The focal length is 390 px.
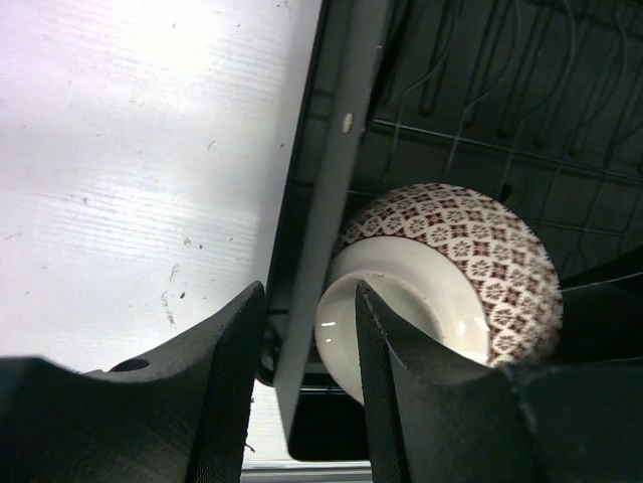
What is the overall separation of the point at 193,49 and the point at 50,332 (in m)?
0.193

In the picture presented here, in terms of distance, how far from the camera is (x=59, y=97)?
0.209 metres

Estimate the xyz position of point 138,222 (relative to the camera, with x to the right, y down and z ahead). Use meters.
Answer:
(-0.115, -0.013, 0.236)

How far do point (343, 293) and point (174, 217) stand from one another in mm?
136

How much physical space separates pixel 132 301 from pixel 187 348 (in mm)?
186

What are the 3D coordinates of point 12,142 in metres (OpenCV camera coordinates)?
(-0.171, -0.055, 0.210)

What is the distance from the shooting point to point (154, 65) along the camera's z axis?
0.703 ft

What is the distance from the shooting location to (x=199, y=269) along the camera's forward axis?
9.98 inches

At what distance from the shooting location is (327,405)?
11.50 inches

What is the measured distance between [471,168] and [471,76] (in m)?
0.055

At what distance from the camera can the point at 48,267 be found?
0.762 ft

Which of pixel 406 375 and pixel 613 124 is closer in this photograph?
pixel 406 375

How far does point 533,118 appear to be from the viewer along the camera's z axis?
0.824 ft

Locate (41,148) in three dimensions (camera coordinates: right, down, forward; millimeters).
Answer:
(-158, -53, 214)

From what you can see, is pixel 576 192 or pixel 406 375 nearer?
pixel 406 375

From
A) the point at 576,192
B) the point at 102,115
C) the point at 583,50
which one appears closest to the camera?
the point at 102,115

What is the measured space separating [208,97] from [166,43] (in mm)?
34

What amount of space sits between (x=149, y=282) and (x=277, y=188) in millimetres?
101

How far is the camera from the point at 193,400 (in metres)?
0.077

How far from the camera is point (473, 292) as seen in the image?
0.142 metres

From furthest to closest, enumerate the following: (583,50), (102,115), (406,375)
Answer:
(583,50) > (102,115) > (406,375)

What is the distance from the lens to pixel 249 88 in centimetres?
22.9
